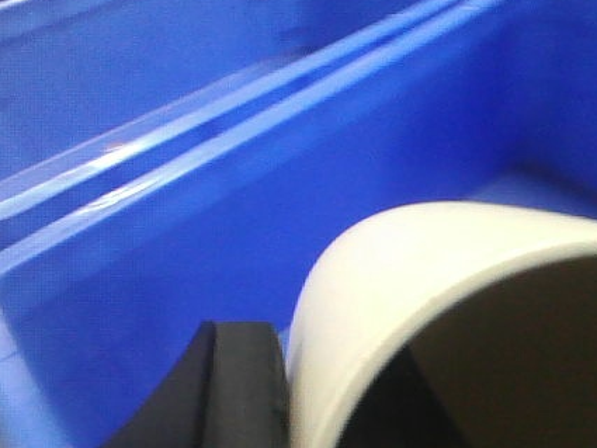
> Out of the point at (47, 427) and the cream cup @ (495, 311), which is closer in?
cream cup @ (495, 311)
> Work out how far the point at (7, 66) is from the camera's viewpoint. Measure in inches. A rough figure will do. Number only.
24
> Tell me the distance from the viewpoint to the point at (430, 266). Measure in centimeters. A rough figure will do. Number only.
10
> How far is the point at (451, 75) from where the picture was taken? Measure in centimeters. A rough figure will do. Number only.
45
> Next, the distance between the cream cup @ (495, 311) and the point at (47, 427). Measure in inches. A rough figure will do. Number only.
7
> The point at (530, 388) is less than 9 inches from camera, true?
yep
